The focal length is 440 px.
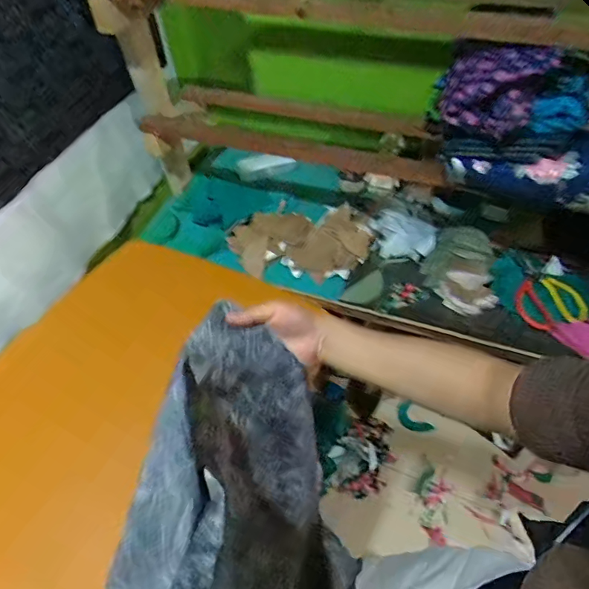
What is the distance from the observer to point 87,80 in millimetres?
847

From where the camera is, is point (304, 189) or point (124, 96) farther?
point (304, 189)

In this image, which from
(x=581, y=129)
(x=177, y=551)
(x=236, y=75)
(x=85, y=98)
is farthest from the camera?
(x=236, y=75)

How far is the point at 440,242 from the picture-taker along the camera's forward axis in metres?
0.916

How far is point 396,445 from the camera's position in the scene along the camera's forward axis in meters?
1.274

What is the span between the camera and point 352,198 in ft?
3.643

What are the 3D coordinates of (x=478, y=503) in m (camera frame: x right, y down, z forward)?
(0.490, 0.555, 1.183)

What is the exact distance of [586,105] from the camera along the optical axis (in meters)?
0.613

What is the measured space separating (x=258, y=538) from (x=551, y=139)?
0.695 m

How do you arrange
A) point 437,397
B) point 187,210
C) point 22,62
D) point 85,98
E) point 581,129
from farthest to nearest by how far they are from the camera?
point 187,210
point 85,98
point 22,62
point 581,129
point 437,397

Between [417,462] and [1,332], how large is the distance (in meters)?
1.060

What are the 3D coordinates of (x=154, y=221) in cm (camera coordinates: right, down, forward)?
(-34.4, -18.0, 109.1)

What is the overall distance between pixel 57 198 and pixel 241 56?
594mm

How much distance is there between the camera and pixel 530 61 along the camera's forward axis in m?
0.568

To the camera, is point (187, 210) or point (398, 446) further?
point (398, 446)

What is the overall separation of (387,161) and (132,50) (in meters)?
0.546

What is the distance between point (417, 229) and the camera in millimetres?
948

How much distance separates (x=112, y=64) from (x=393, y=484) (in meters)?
1.212

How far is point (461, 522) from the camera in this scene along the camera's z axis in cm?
117.1

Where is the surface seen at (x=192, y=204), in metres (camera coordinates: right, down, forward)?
(-0.248, -0.219, 1.080)

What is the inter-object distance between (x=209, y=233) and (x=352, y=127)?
0.395 meters

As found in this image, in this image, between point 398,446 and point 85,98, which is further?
point 398,446

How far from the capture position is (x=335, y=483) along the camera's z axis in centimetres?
122.0
